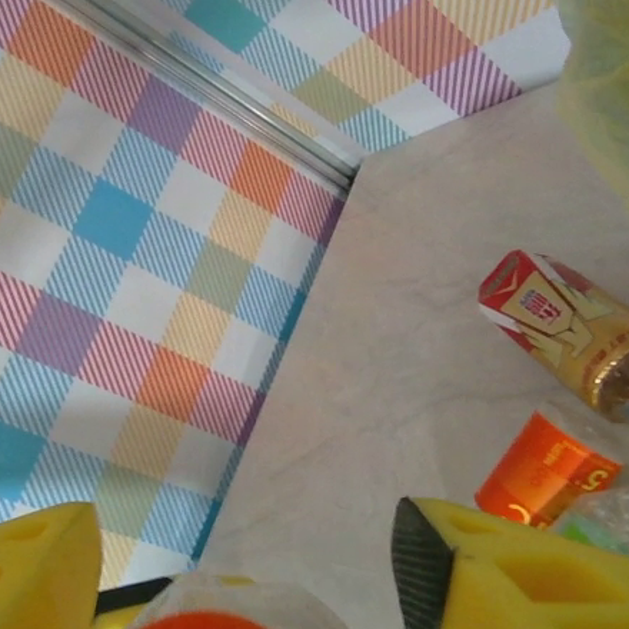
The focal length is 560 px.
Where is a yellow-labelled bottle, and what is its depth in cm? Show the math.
Location: (623, 365)
Edges: (573, 391), (628, 307)
Apparent span = √((628 - 573)² + (391 - 307)²) = 100 px
Actual span ≈ 6.4 cm
Depth = focal length · actual span / apparent span = 560 · 6.4 / 100 = 35.8 cm
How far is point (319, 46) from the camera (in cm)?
68.4
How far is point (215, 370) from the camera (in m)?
0.840
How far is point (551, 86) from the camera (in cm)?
58.1
